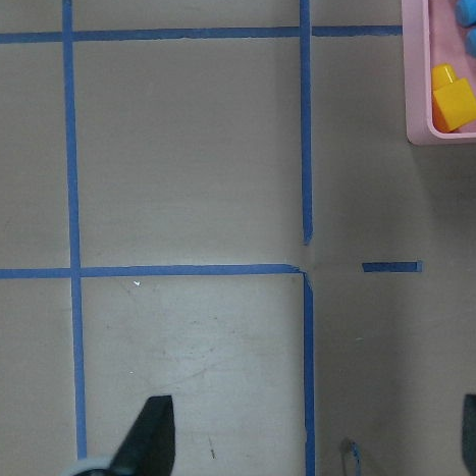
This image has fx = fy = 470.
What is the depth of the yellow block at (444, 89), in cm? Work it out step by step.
Physical span ≈ 5.8 cm
Endpoints: (435, 67), (461, 126)
Span in pixels = √((461 − 435)² + (126 − 67)²) = 64 px
Distance = focal length × physical span / span in pixels = 470 × 5.8 / 64 = 42.6 cm
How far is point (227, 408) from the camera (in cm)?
49.5
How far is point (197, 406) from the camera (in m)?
0.49
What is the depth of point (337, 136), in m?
0.48
